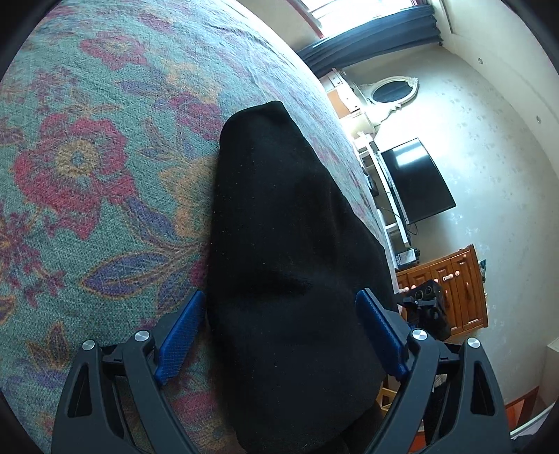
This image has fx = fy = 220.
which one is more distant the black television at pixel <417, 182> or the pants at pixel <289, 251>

the black television

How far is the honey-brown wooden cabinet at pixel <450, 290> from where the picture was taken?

about 1.11 meters

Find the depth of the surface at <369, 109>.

about 2.25 meters

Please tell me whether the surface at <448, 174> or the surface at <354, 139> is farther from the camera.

the surface at <354, 139>

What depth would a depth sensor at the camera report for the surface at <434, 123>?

about 1.73 meters

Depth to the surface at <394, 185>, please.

about 1.74 meters

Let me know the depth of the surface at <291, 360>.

about 0.11 meters

